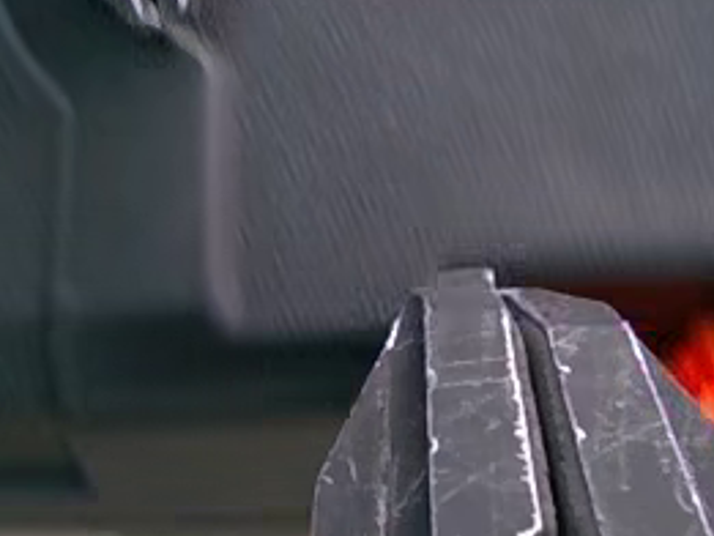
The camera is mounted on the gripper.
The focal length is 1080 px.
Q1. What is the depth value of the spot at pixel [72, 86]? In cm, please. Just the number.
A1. 13.3

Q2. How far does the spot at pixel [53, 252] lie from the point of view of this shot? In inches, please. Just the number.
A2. 4.9

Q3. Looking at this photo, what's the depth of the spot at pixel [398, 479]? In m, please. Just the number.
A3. 0.070

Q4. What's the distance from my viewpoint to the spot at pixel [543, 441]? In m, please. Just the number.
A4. 0.072

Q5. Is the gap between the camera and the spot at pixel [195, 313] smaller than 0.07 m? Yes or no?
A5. No.

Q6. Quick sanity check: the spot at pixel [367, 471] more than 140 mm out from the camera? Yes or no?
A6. No.

